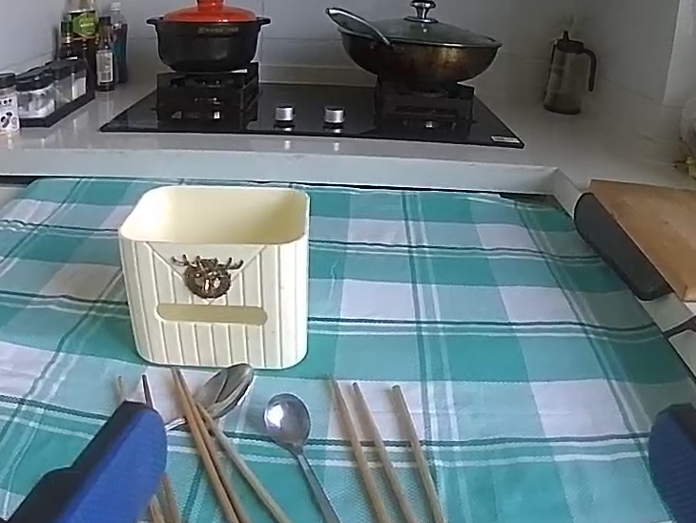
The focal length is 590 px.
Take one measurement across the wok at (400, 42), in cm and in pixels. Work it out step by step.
Physical size ~ 29.9 cm
Edge pixels: (342, 42), (500, 42)
Apparent size = 500 - 342 = 158 px
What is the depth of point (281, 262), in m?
0.461
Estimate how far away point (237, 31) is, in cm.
104.4
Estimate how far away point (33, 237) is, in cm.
67.8
